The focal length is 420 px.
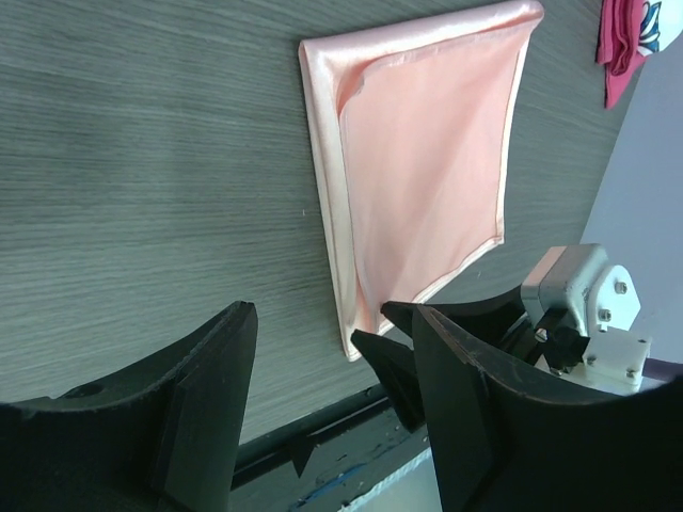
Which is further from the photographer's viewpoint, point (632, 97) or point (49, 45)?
point (632, 97)

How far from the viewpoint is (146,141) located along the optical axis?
0.628 feet

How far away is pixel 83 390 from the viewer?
7.2cm

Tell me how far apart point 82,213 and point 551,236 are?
601 millimetres

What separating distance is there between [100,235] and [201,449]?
0.14 m

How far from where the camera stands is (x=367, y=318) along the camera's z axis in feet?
1.15

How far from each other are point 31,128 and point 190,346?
0.416 ft

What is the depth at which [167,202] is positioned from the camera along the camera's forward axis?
0.681ft

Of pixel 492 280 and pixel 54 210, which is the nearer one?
pixel 54 210

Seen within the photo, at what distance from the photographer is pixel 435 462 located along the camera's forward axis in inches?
4.74

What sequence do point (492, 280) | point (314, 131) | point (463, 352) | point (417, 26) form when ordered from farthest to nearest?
point (492, 280) → point (417, 26) → point (314, 131) → point (463, 352)

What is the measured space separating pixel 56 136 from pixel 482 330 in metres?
0.24

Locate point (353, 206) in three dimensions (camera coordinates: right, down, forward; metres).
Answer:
(0.008, -0.037, 0.300)

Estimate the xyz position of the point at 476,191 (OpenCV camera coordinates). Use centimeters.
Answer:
(13.2, -6.6, 41.4)

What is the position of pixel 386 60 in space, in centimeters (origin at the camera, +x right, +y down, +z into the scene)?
(2.9, -13.1, 27.5)

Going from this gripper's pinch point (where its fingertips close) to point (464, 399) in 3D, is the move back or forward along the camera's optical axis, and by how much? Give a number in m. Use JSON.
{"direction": "back", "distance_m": 0.061}

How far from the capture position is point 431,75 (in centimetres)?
31.0

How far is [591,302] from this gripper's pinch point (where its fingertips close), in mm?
111

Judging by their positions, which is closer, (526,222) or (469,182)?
(469,182)

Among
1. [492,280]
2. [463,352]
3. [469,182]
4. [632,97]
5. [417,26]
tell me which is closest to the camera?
[463,352]

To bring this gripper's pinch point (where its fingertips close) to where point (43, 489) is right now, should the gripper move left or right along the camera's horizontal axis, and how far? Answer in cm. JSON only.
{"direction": "left", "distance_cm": 3.1}

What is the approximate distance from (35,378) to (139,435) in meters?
0.17

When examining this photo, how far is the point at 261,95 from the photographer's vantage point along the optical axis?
0.22 m

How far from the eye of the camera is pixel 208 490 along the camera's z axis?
0.311 feet

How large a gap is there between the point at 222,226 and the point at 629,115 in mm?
727

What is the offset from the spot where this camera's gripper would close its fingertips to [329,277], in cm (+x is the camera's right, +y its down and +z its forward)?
(-0.7, -0.4, 16.1)

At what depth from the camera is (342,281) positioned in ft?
1.03
